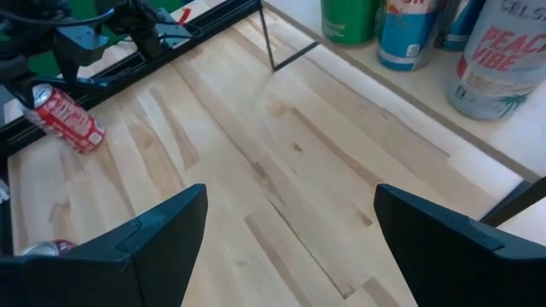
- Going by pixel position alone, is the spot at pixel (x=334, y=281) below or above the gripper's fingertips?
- Below
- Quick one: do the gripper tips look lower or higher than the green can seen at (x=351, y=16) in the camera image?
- Lower
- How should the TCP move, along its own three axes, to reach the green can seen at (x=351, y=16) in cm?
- Right 6.8 centimetres, up 8.6 centimetres and forward 21.1 centimetres
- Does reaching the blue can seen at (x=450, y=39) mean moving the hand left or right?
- Right
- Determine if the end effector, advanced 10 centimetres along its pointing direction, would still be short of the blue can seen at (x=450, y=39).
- Yes
